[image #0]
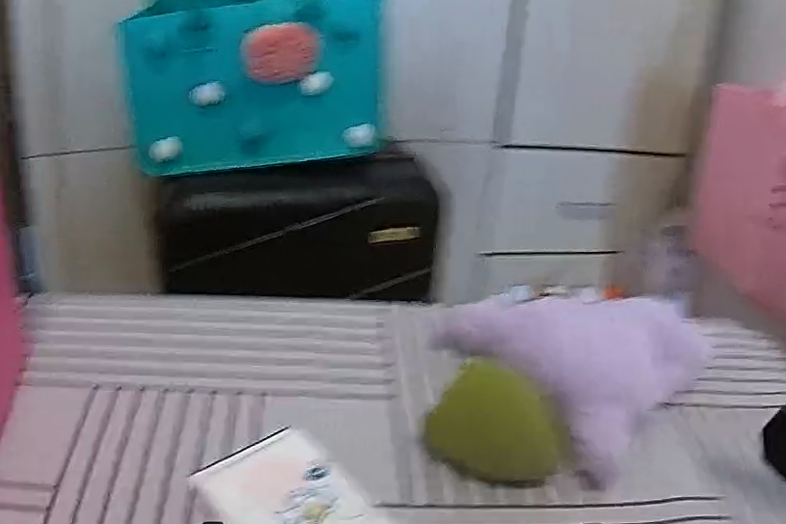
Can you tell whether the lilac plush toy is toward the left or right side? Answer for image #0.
right
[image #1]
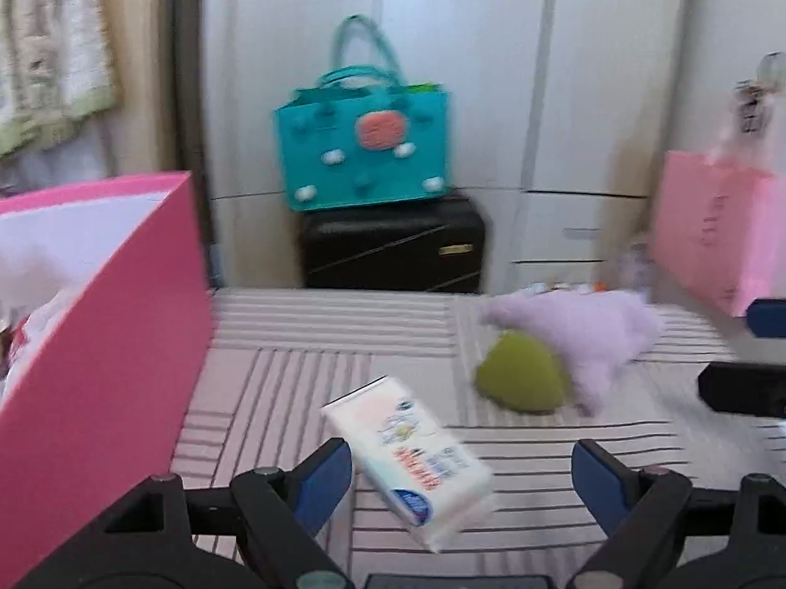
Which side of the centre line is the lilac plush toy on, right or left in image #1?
right
